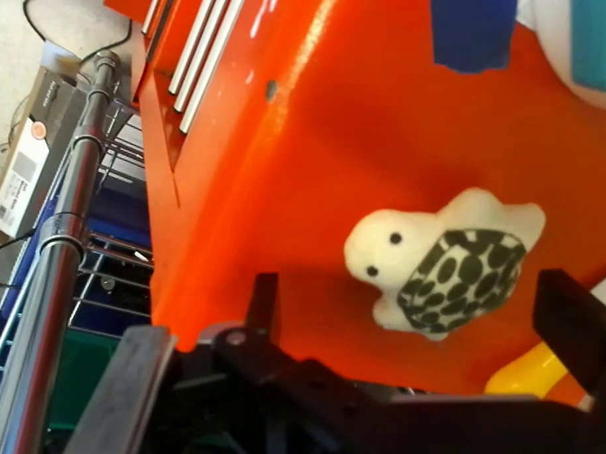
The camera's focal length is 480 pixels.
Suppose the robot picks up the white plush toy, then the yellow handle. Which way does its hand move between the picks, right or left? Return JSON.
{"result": "right"}
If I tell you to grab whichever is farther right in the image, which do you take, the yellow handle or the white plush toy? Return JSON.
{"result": "the yellow handle"}
